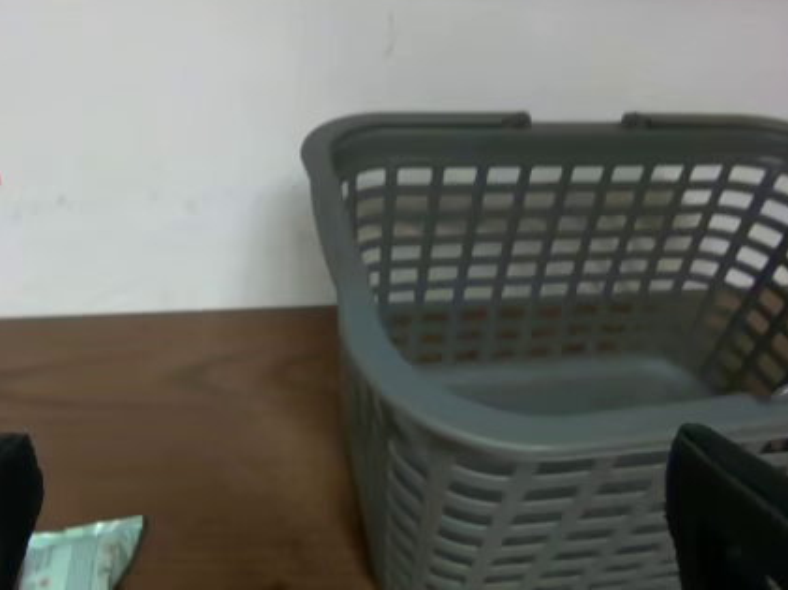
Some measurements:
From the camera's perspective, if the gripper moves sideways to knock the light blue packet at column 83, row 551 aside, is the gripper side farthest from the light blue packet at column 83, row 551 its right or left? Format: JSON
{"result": "right"}
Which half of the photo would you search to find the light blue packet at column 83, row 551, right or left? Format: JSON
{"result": "left"}
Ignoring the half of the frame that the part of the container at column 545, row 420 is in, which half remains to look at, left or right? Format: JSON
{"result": "left"}
